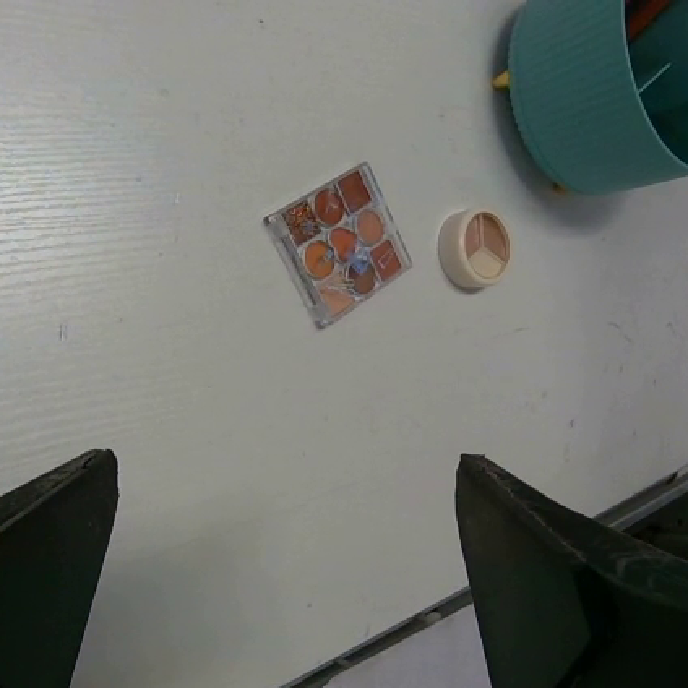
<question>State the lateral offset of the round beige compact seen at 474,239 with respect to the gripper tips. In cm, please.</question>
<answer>10.8 centimeters to the right</answer>
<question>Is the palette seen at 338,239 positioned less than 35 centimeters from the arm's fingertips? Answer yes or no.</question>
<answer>yes</answer>
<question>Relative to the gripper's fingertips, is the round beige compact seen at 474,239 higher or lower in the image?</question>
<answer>higher</answer>
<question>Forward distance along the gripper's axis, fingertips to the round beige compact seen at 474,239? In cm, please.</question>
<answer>roughly 24.2 centimeters</answer>
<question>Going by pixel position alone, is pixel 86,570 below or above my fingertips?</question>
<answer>below</answer>
